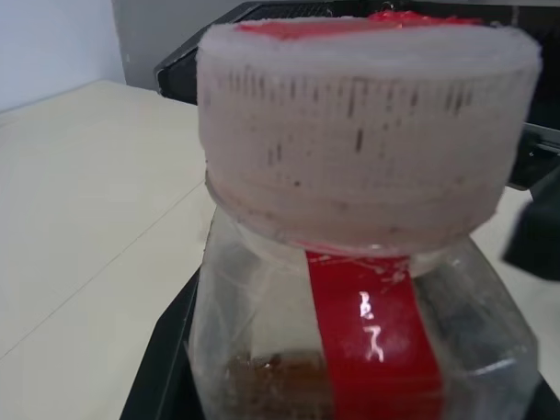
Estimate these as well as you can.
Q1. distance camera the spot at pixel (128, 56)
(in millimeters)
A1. The estimated depth of the spot at pixel (128, 56) from the camera is 793 mm.

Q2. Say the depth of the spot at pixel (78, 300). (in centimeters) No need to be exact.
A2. The spot at pixel (78, 300) is at a depth of 29 cm.

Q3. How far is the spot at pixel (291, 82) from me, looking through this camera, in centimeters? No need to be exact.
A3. The camera is separated from the spot at pixel (291, 82) by 6 cm.

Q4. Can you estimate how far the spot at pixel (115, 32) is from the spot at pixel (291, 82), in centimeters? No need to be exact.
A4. A straight line from the spot at pixel (291, 82) to the spot at pixel (115, 32) would be 92 cm long.

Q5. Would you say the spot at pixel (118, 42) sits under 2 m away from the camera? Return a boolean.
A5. True

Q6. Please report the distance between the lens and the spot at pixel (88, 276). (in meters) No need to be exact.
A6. In this image, the depth of the spot at pixel (88, 276) is roughly 0.31 m.

